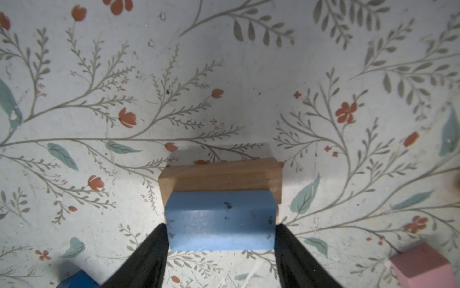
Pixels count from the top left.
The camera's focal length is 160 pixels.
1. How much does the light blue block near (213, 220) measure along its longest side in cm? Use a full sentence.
The maximum extent of the light blue block near (213, 220) is roughly 5.9 centimeters.
